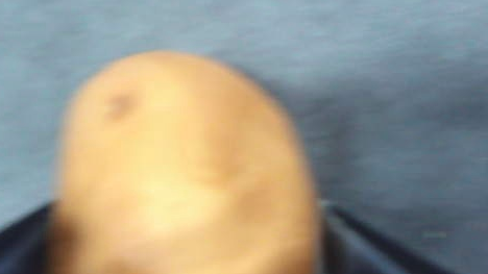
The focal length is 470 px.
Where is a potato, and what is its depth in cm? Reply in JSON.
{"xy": [184, 224], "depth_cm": 9.0}
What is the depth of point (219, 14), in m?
0.15
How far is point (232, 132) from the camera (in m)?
0.10
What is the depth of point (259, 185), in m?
0.10
